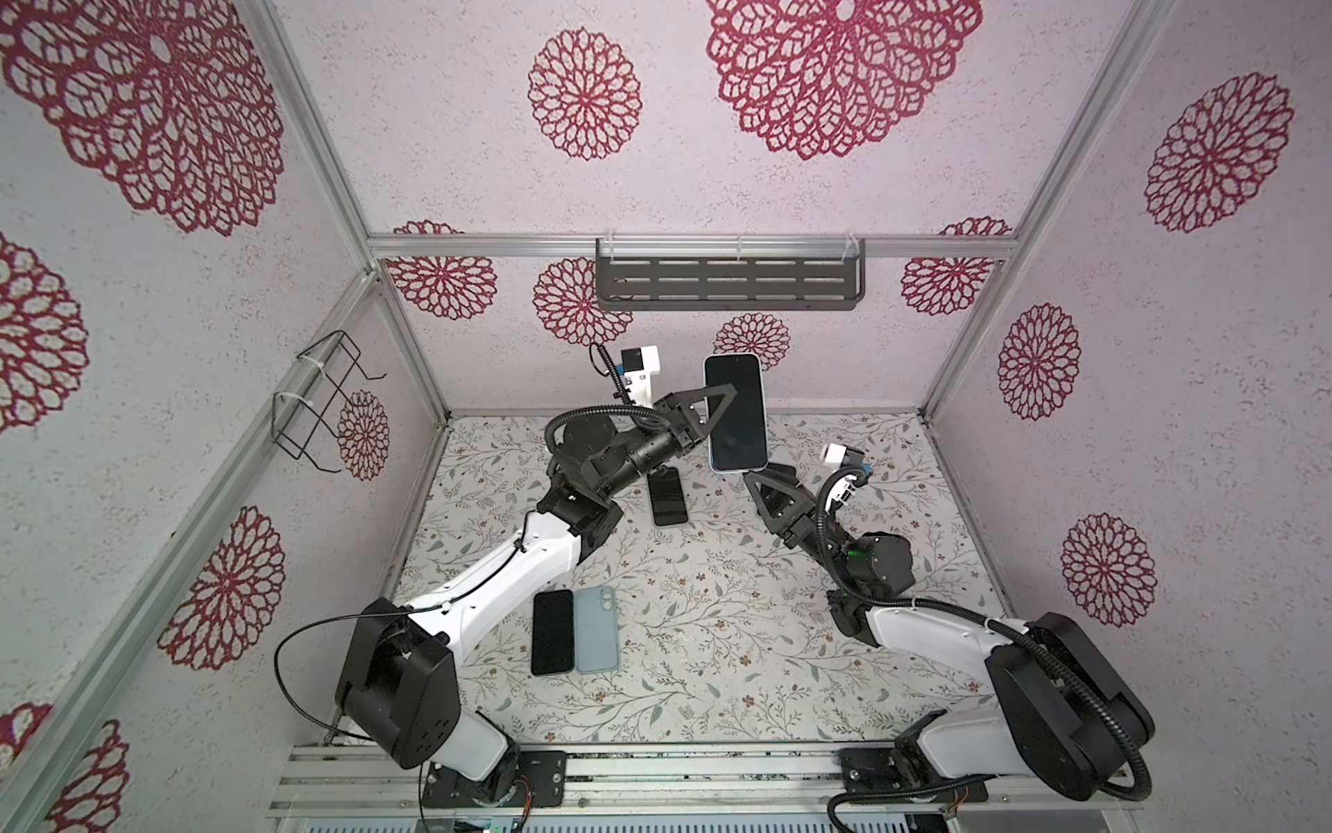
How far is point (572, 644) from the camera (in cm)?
88.3
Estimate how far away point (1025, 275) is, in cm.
96.4
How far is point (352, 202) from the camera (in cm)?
87.4
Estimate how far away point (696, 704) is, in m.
0.827
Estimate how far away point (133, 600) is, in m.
0.537
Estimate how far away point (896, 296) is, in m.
1.057
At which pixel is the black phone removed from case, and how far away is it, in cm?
(553, 612), 91.0 cm
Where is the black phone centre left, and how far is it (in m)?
(668, 501), 1.064 m
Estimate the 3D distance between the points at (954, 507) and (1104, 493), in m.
0.289
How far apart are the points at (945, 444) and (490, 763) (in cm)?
115.2
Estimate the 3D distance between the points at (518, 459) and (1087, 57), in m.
1.175
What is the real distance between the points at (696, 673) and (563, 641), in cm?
23.3
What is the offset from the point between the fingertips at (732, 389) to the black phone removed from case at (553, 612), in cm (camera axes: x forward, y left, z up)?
26.0, 28.1, -35.6
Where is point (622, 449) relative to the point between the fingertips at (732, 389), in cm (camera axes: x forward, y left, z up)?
-8.4, 13.1, -7.7
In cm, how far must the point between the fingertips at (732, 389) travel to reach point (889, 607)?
32.1
